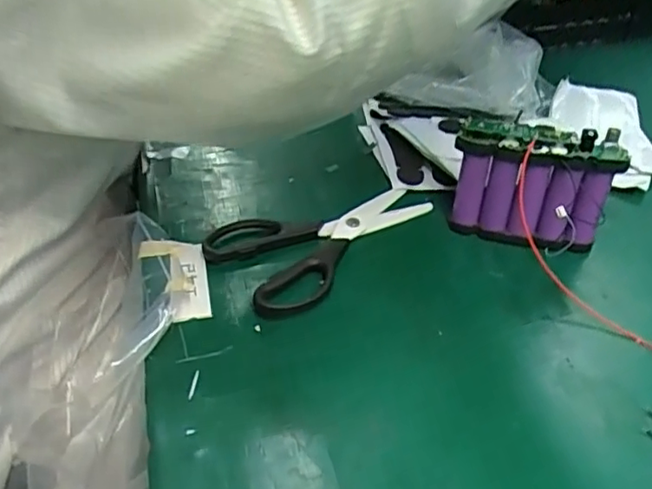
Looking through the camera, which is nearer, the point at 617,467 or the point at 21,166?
the point at 617,467

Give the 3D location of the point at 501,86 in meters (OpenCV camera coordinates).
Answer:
(0.164, -0.148, 0.579)

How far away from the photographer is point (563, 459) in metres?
0.34

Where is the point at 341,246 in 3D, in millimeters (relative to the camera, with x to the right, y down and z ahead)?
(12, 2, 476)

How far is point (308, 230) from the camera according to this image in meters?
0.48

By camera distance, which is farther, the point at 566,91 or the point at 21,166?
the point at 566,91

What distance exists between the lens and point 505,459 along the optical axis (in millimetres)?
336

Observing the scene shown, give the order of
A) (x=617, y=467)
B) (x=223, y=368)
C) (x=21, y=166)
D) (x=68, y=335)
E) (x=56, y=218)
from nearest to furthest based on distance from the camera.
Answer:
(x=617, y=467) < (x=223, y=368) < (x=21, y=166) < (x=56, y=218) < (x=68, y=335)

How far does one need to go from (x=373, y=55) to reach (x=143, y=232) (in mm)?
248

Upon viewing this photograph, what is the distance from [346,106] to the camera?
392mm

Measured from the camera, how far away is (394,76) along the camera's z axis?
1.282 feet

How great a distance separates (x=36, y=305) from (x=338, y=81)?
0.33 meters

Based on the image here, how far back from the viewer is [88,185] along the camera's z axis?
475 mm

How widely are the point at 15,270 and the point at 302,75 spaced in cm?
31.4

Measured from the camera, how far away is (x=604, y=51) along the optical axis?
832mm

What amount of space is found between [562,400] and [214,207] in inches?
11.79

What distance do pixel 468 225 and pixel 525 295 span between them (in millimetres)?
70

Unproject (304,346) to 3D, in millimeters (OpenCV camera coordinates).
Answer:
(-14, 65, 392)

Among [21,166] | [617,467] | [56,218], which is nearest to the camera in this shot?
[617,467]

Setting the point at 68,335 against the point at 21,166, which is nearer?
the point at 21,166

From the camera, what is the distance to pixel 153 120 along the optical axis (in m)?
0.37

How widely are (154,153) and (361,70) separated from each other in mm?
286

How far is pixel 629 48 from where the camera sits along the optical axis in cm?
84.8
